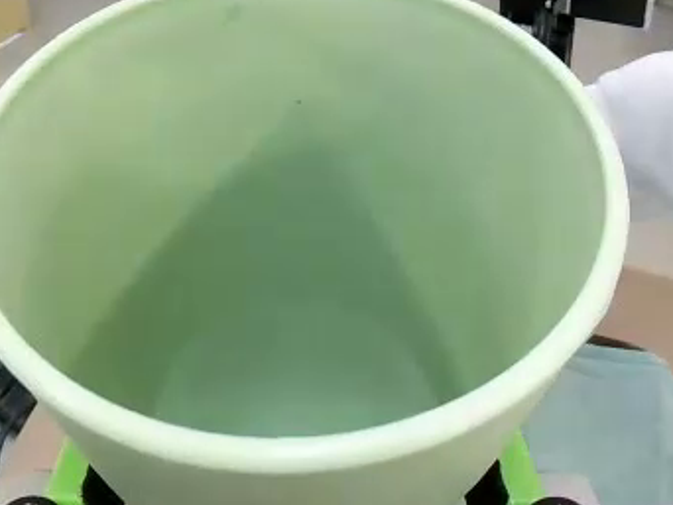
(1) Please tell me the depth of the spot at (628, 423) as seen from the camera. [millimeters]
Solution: 498 mm.
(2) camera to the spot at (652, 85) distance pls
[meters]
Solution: 0.416 m.
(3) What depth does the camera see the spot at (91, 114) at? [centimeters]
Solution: 10.3 cm.
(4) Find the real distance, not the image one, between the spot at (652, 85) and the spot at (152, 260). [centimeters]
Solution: 38.5 cm.
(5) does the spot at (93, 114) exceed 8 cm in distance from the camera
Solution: Yes.
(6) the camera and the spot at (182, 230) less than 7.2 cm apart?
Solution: No.
